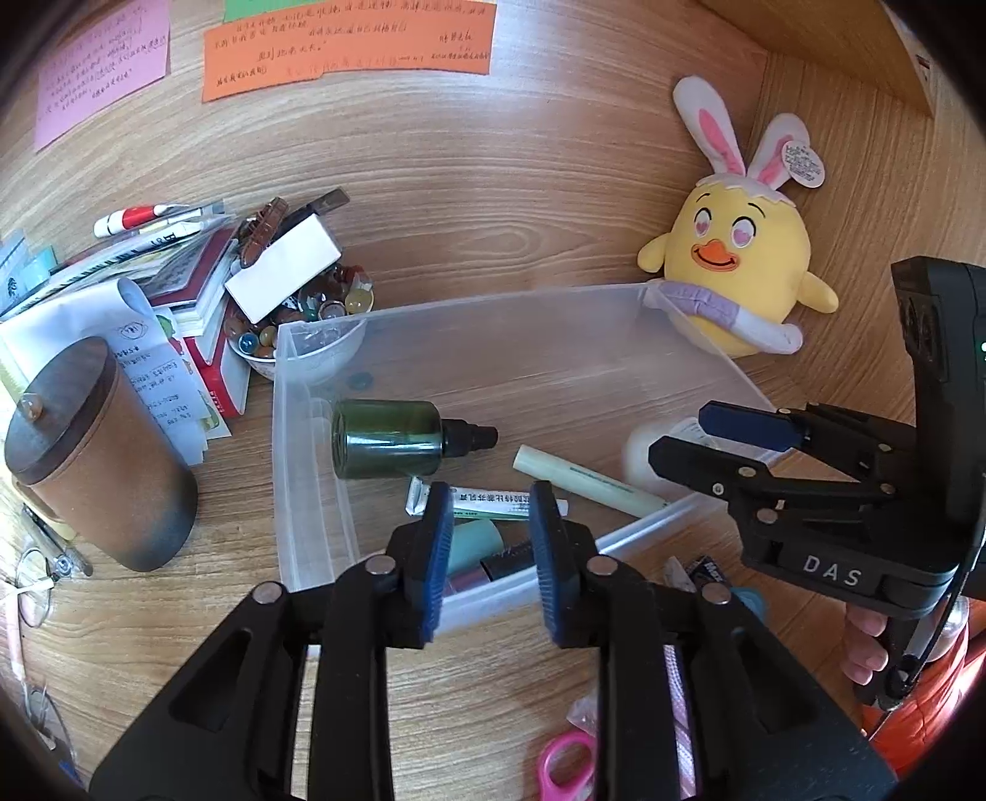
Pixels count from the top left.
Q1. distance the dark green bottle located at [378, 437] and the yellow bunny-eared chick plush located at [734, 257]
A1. 307 millimetres.

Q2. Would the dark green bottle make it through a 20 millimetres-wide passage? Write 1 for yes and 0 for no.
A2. 0

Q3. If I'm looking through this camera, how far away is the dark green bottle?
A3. 180 millimetres.

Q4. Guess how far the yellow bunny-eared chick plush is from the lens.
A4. 258 millimetres.

